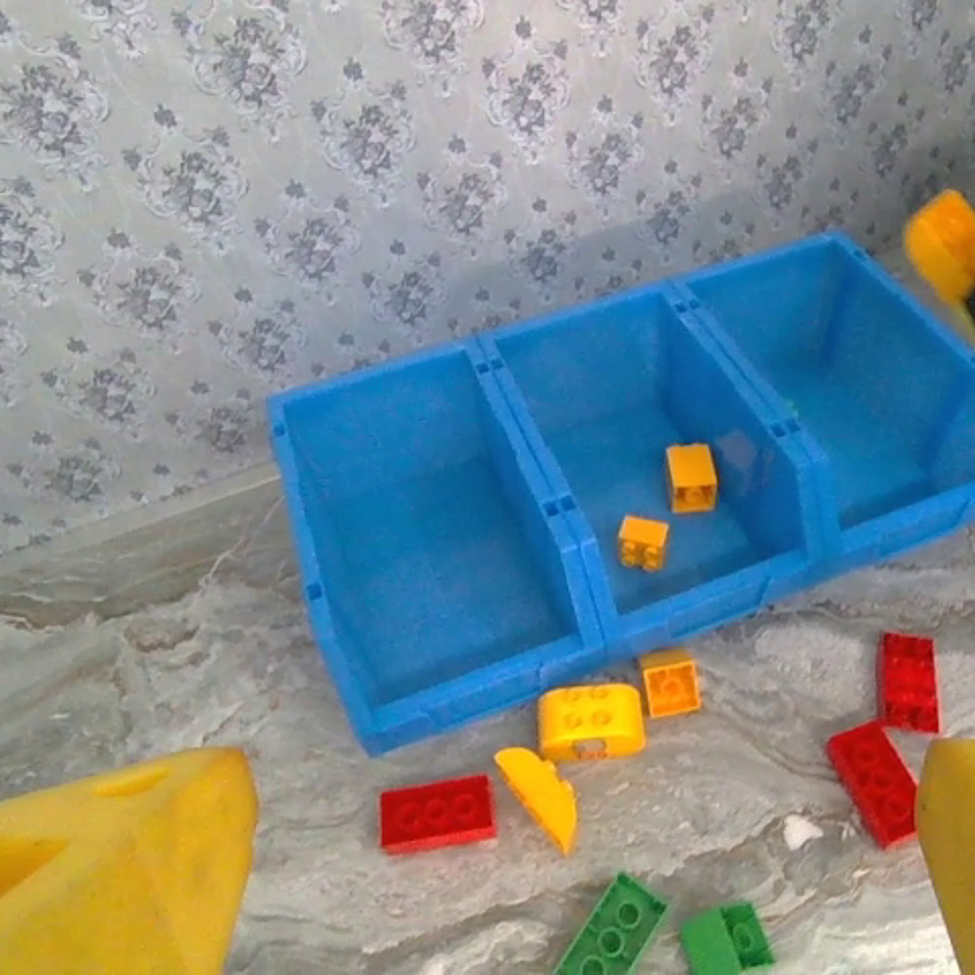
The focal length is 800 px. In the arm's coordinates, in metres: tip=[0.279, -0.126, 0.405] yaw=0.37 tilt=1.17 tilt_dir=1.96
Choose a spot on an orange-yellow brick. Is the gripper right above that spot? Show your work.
Orange-yellow brick: at (671, 679)
Where the gripper would land: below the image
Error right in the image ≈ 0.037 m
Error up in the image ≈ 0.207 m
Image right, in the arm's axes = (cos(yaw), sin(yaw)) = (cos(0.37), sin(0.37)) = (0.932, 0.362)
Image up, in the arm's axes = (-sin(yaw), cos(yaw)) = (-0.362, 0.932)
Move = error right · image right + error up · image up = 0.037 · (0.932, 0.362) + 0.207 · (-0.362, 0.932) = (-0.040, 0.206) m
New position = tip + move = (0.279, -0.126) + (-0.040, 0.206) = (0.239, 0.080) m
Distance to move = √((-0.040)² + 0.206²) = 0.210 m
Lined up (within 0.02 m)? 0.210 ≥ 0.02, so no
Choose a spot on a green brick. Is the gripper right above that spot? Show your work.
Green brick: at (622, 925)
Where the gripper would land: below the image
Error right in the image ≈ 0.003 m
Error up in the image ≈ 0.069 m
Image right, in the arm's axes = (cos(yaw), sin(yaw)) = (cos(0.37), sin(0.37)) = (0.932, 0.362)
Image up, in the arm's axes = (-sin(yaw), cos(yaw)) = (-0.362, 0.932)
Move = error right · image right + error up · image up = 0.003 · (0.932, 0.362) + 0.069 · (-0.362, 0.932) = (-0.022, 0.065) m
New position = tip + move = (0.279, -0.126) + (-0.022, 0.065) = (0.257, -0.061) m
Distance to move = √((-0.022)² + 0.065²) = 0.069 m
Lined up (within 0.02 m)? 0.069 ≥ 0.02, so no
